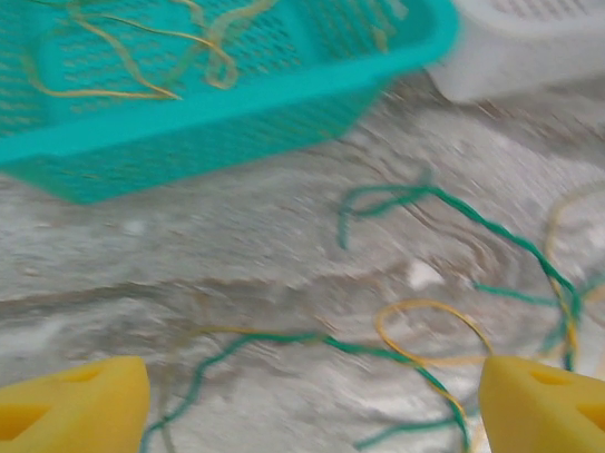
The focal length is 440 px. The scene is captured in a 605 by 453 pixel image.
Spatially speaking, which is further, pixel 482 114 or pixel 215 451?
pixel 482 114

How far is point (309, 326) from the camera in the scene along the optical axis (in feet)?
0.82

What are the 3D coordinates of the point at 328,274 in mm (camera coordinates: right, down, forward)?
(15, 29, 264)

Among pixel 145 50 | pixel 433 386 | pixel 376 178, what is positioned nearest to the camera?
pixel 433 386

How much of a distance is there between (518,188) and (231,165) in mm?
198

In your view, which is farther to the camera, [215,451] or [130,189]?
[130,189]

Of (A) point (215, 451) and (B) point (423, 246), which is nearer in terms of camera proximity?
(A) point (215, 451)

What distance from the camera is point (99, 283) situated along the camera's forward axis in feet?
0.82

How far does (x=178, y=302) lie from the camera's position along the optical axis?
25.0 cm

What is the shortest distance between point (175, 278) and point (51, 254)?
0.244 ft

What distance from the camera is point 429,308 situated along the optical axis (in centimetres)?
25.9

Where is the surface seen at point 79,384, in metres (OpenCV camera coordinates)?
(-0.039, 0.028, 0.078)

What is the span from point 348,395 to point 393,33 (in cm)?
20.4

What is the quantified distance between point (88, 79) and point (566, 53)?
323 millimetres

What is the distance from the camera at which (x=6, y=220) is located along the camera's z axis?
26.3 cm

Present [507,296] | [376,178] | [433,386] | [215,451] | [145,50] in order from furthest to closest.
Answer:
[145,50]
[376,178]
[507,296]
[433,386]
[215,451]

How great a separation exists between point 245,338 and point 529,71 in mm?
255

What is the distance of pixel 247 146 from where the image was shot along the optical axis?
261 mm

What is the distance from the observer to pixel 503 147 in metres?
0.32

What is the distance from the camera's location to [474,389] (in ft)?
0.79

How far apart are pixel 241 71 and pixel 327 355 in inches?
8.26

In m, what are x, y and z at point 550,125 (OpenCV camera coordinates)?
(0.190, -0.078, 0.328)

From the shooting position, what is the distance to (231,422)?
8.89 inches
